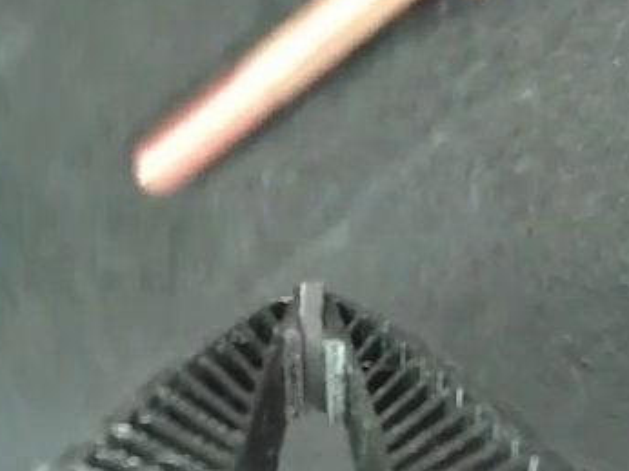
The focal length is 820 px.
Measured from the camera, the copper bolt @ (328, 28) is 111 millimeters away.
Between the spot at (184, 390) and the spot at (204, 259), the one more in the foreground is the spot at (184, 390).
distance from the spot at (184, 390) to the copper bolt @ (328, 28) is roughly 51 millimeters
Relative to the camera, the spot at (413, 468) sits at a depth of 93 millimeters.
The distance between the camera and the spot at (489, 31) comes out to 119 millimeters.
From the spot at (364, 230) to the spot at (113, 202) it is 42 millimeters.
